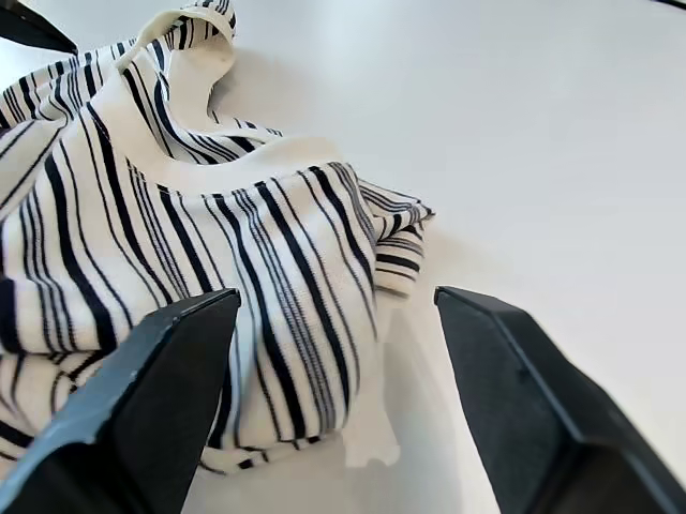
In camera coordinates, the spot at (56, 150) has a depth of 139 mm.
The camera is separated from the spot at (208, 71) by 201 mm.
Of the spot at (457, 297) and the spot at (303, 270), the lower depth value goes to the spot at (457, 297).
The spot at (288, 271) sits 111 mm from the camera.
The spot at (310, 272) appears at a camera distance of 109 mm.
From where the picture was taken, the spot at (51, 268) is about 109 mm away.
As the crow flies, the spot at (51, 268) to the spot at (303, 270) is 84 mm.
